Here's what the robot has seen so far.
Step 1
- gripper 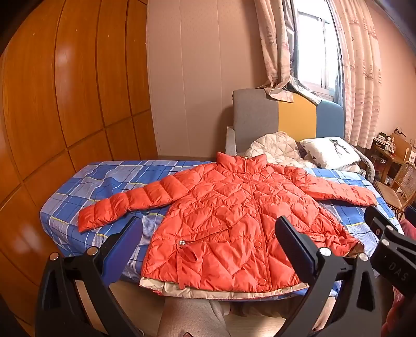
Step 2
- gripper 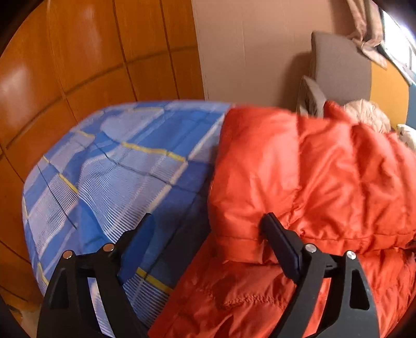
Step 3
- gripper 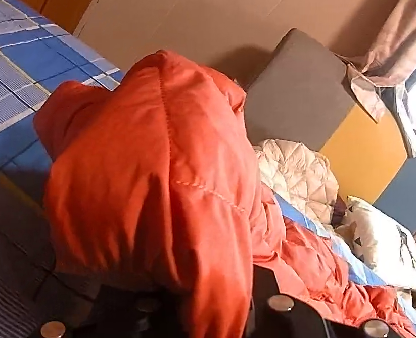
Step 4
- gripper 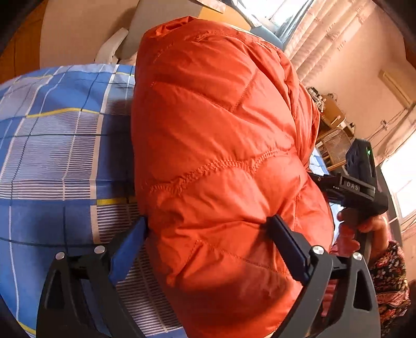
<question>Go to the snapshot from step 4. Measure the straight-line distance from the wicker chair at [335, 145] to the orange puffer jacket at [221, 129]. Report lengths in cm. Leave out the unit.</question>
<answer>158</answer>
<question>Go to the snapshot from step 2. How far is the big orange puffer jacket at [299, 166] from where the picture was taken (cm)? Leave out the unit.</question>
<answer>12</answer>
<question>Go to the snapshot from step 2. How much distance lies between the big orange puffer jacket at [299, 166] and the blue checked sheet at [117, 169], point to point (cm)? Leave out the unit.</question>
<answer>26</answer>
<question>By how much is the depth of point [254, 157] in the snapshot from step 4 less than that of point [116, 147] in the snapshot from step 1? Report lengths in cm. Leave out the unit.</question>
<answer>108</answer>
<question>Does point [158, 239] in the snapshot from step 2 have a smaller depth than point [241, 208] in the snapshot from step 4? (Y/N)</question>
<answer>N</answer>
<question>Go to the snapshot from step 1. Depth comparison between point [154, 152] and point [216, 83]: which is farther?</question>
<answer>point [154, 152]</answer>
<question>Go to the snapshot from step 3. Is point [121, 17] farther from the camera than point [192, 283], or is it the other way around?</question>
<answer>point [121, 17]</answer>
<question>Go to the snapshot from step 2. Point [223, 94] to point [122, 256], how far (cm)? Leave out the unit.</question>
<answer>149</answer>
